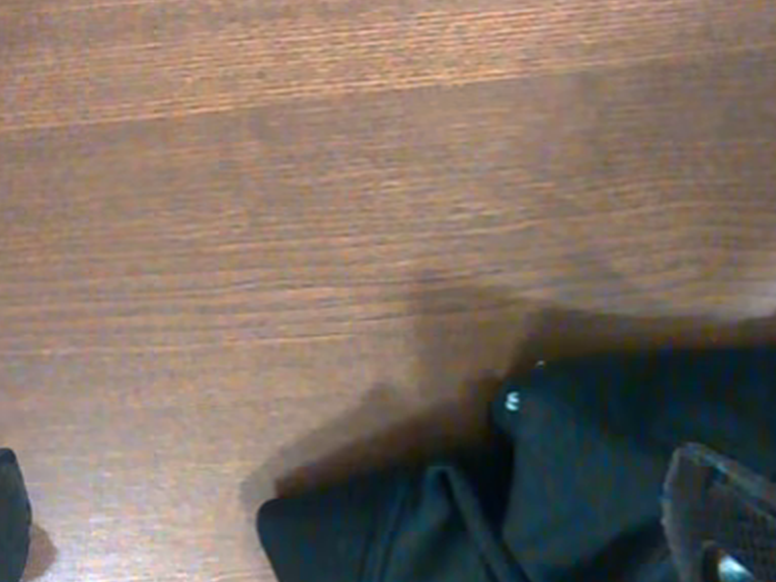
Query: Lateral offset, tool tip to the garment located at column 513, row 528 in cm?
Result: right by 6
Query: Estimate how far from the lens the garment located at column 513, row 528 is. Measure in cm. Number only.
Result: 25
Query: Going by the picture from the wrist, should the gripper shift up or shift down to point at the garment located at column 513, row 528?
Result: down
